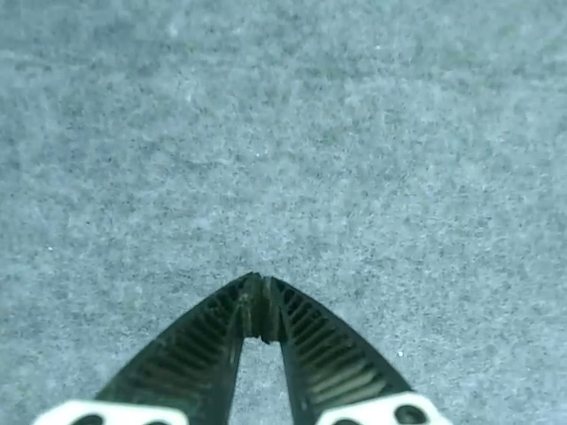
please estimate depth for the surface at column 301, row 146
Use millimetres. 173 millimetres
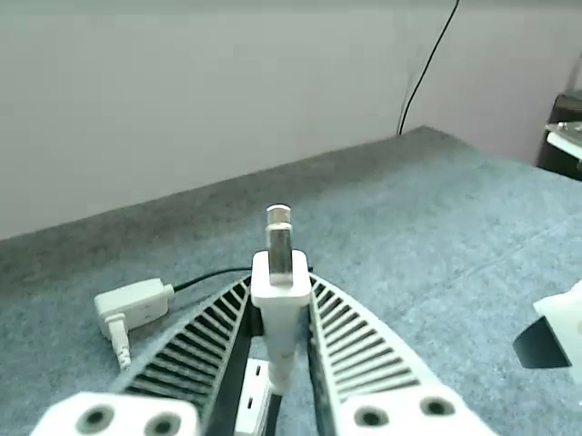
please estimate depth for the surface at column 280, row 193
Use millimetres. 520 millimetres
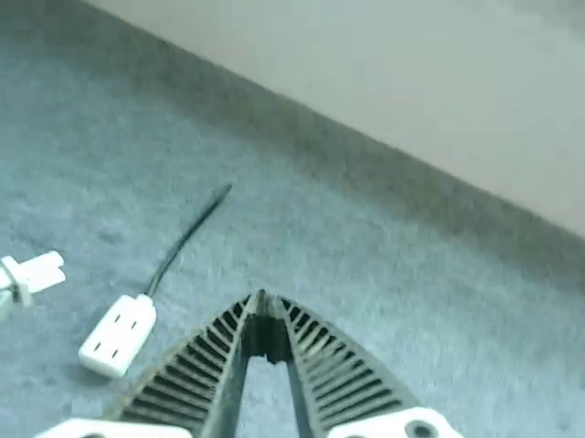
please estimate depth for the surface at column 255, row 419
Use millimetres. 294 millimetres
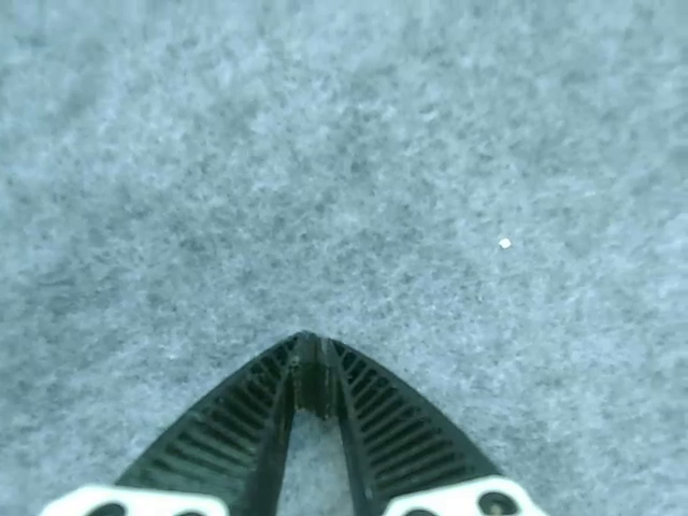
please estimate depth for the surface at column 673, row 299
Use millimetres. 118 millimetres
